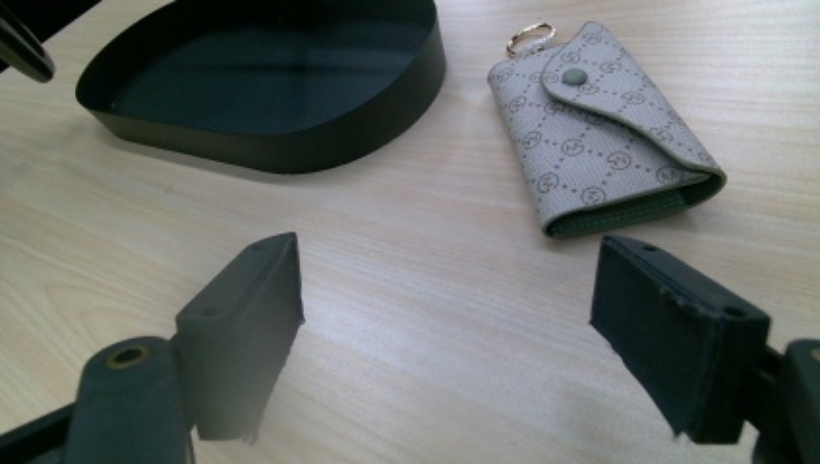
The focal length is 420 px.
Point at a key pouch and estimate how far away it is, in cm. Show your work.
Location: (621, 169)
Edges: (523, 167), (666, 102)
Size in pixels = sqrt((666 - 523)^2 + (167 - 102)^2) = 157 px
True size: about 6.0 cm
Depth = focal length * true size / size in pixels = 420 * 6.0 / 157 = 16.1 cm
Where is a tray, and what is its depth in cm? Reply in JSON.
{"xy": [265, 86], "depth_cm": 29.4}
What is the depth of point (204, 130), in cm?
23.2
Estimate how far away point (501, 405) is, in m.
0.14
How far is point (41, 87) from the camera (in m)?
0.40
